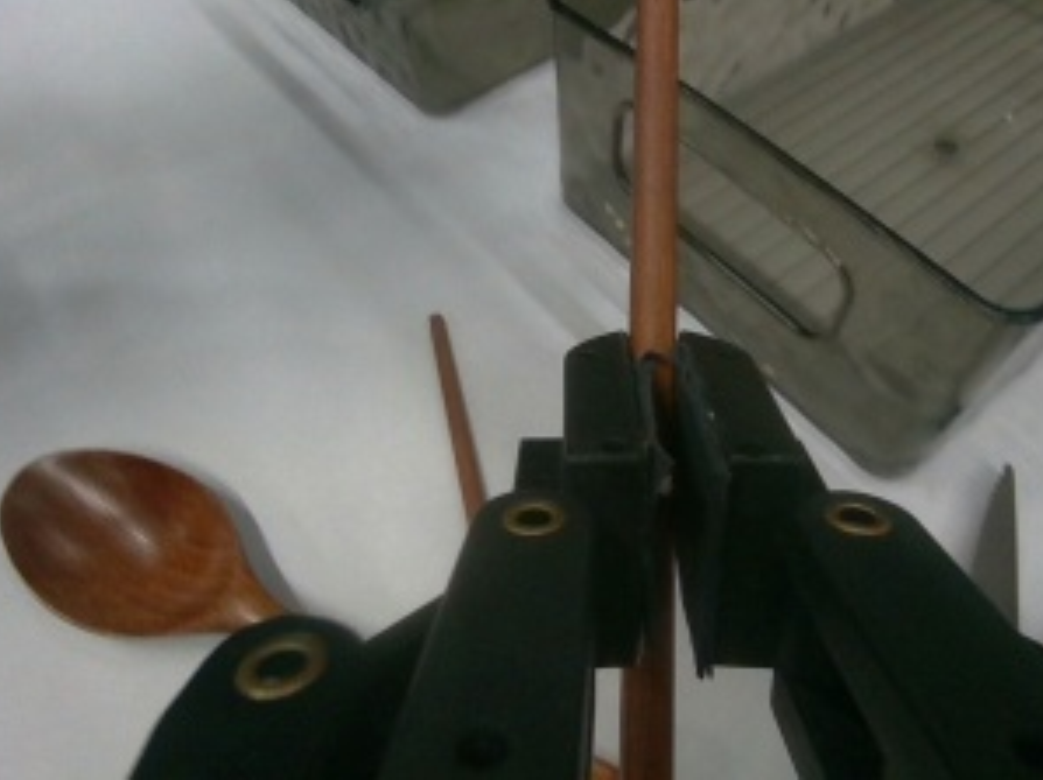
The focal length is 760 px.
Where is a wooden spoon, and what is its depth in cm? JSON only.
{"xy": [117, 529], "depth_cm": 19.0}
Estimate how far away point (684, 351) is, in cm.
9.9
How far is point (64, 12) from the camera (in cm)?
34.7
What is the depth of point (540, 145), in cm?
29.0
